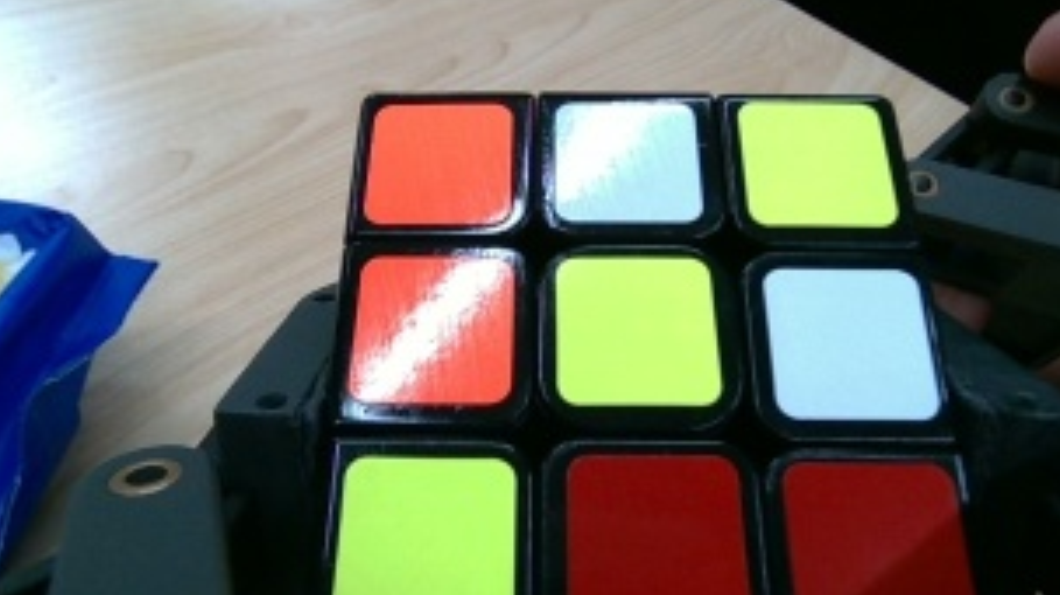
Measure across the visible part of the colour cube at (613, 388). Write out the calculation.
Actual span ≈ 6.2 cm
Opposite edges: (330, 388), (942, 388)
Span in pixels = 942 - 330 = 612 px
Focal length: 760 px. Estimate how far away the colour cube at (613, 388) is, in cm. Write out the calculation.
Depth = focal length · actual span / span in pixels = 760 · 6.2 / 612 = 7.7 cm
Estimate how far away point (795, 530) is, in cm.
7.1
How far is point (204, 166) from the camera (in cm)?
27.1
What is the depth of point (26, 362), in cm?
16.6
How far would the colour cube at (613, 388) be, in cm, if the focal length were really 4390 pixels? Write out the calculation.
Depth = focal length · actual span / span in pixels = 4390 · 6.2 / 612 = 44.5 cm
